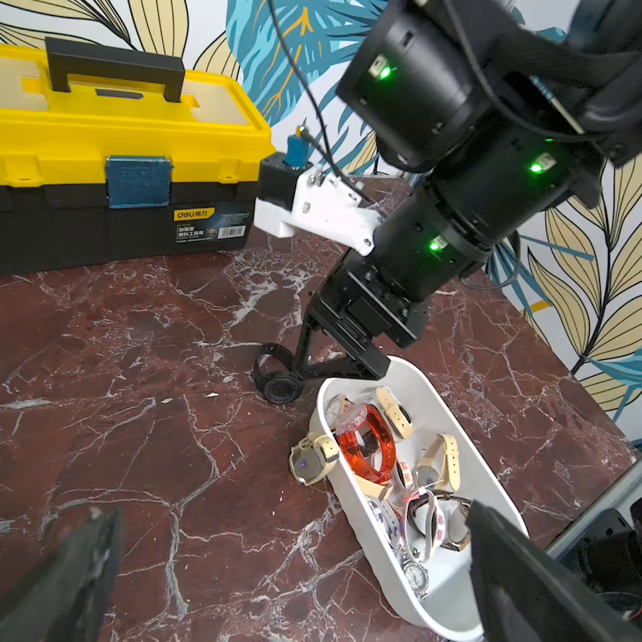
Q: Tell me how to nudge the arm so it's aiming right at the storage box at x=89, y=152. Use a full sentence.
A: Pointing the fingers straight at the storage box at x=89, y=152 calls for a shift of 8.0 inches left and 2.6 inches up.
Q: How should I move, left or right, to get my gripper in line with the cream-strapped watch at x=435, y=471? Use a full sentence.
A: In the photo, the cream-strapped watch at x=435, y=471 is found to the right of the gripper.
Q: What is the depth gap between the gripper fingertips and the cream-strapped watch at x=435, y=471, along the approach direction only? Use a full sentence.
A: In the pointing direction, the distance still to close between the jaws and the cream-strapped watch at x=435, y=471 is 9.3 inches.
Q: Estimate how far from the lens the storage box at x=89, y=152 is. Use a full sentence.
A: From the viewpoint of this photo, the storage box at x=89, y=152 is 14.0 inches away.
